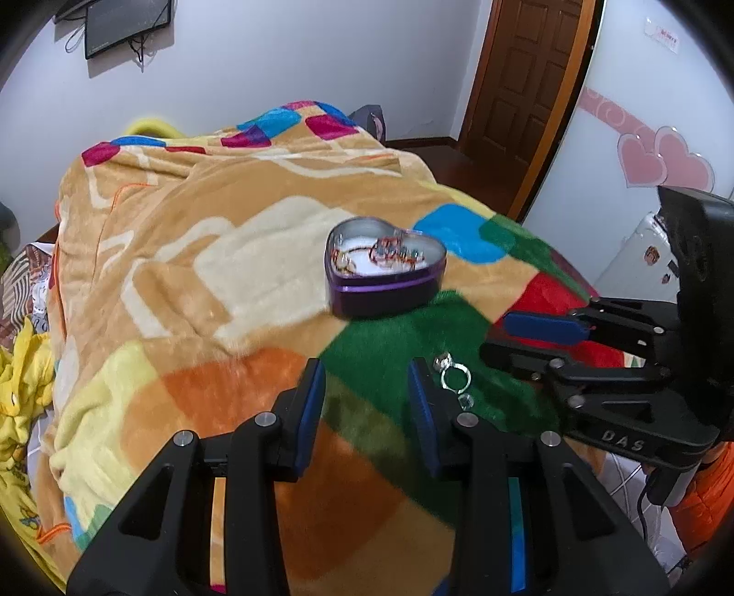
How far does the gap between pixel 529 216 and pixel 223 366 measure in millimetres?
1340

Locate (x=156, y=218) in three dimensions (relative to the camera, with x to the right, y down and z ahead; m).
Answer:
(-0.250, -0.091, 0.257)

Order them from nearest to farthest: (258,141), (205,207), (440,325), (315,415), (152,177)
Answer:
1. (315,415)
2. (440,325)
3. (205,207)
4. (152,177)
5. (258,141)

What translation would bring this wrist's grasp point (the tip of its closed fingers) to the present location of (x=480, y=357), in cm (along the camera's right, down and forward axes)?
(6.6, 0.1, 2.1)

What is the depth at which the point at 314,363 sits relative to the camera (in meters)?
0.116

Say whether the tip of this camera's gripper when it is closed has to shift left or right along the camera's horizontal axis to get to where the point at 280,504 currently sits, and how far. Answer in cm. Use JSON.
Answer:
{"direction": "left", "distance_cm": 4.1}

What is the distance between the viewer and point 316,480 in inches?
4.59

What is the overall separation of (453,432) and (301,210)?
0.912 feet

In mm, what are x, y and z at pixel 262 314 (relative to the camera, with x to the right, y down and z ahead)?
(-82, 15, 208)

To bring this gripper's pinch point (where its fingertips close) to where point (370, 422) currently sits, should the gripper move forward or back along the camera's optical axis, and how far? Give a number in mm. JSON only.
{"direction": "forward", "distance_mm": 28}

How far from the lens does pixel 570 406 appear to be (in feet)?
0.281

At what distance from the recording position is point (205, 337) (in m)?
0.173

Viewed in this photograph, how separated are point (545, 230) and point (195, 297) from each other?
4.319ft

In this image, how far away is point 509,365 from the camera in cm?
13.8

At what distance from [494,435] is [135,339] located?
24.5 cm

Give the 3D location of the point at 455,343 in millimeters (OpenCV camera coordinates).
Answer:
(66, 36, 203)

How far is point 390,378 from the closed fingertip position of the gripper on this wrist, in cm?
5.8

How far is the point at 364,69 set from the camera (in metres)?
1.195

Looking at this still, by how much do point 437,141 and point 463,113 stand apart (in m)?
0.320

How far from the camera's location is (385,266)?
22.5 centimetres

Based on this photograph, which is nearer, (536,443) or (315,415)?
(536,443)

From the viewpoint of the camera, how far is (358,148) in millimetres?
597

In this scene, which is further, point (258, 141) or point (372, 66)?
point (372, 66)

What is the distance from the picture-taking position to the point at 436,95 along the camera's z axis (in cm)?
156.7

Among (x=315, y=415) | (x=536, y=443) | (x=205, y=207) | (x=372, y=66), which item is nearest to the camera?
(x=536, y=443)

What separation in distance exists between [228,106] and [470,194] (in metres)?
1.420

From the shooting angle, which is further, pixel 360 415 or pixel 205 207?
pixel 205 207
